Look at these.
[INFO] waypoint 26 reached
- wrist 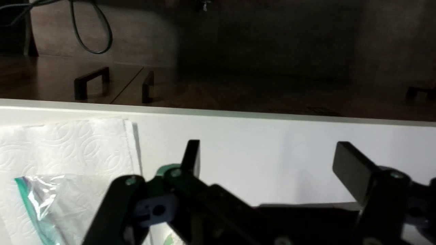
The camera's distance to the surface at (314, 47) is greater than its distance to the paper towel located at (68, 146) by 93.9cm.
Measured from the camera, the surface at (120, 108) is 33.9cm away.
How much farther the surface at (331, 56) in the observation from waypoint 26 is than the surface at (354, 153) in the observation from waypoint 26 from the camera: 115.8cm.
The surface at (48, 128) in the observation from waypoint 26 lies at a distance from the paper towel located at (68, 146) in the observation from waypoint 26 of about 3.2cm.
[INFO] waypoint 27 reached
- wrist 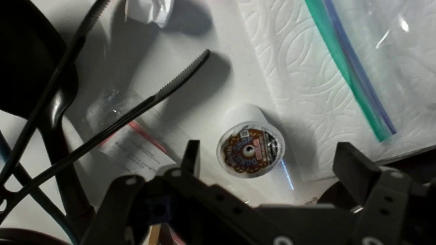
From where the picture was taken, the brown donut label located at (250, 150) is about 18.4cm away.
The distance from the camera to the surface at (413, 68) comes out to 19.6cm.
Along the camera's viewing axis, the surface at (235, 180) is 25.2cm out.
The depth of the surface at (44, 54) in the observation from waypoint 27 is 16.7cm.
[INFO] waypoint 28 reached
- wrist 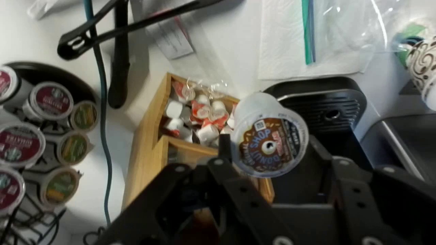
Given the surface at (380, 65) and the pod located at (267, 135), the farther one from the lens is the surface at (380, 65).
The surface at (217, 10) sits 33.1cm from the camera.
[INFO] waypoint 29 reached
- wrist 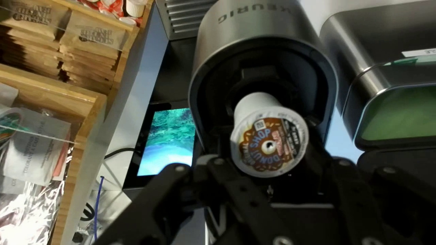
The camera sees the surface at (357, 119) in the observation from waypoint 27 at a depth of 21.9cm.
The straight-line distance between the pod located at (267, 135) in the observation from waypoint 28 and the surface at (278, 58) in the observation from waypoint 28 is 27.2cm.
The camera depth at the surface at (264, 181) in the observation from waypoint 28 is 36.1cm.
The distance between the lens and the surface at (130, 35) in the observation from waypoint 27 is 18.4cm.
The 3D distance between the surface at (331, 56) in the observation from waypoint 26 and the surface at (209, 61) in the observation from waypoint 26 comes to 64.0cm.
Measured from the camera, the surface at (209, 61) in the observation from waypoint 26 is 118.8cm away.
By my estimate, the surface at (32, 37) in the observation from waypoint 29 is 28.7cm from the camera.
